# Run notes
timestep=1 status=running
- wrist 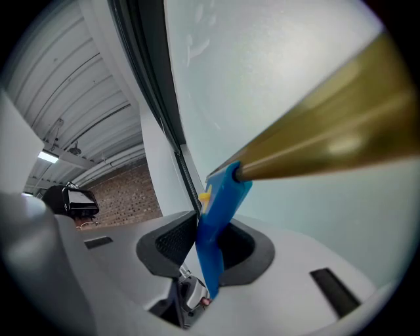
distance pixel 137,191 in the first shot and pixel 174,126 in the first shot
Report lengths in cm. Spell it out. One hundred seventy centimetres
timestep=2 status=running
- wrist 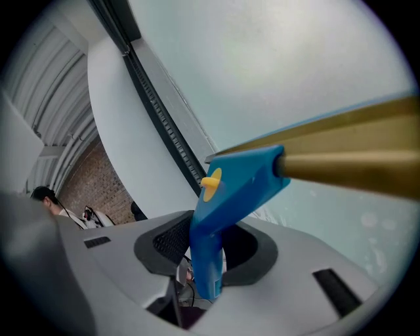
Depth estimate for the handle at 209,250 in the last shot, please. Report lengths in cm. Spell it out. Eight centimetres
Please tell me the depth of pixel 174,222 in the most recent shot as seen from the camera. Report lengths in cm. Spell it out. Eight centimetres
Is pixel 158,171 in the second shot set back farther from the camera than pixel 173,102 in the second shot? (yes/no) Yes
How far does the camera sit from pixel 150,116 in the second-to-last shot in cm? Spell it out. Seventy-eight centimetres
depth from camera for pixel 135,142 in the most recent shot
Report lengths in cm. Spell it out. Thirty-three centimetres
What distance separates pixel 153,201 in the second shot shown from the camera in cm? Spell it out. Thirty-seven centimetres
